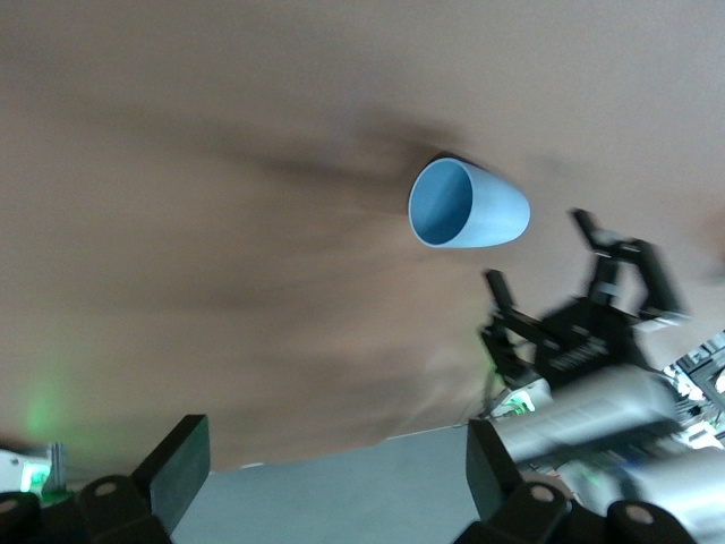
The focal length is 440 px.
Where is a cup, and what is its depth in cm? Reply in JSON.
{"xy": [461, 206], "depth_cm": 41.5}
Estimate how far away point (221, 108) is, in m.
0.302
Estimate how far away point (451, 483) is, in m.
0.971
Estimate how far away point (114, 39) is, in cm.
25.1
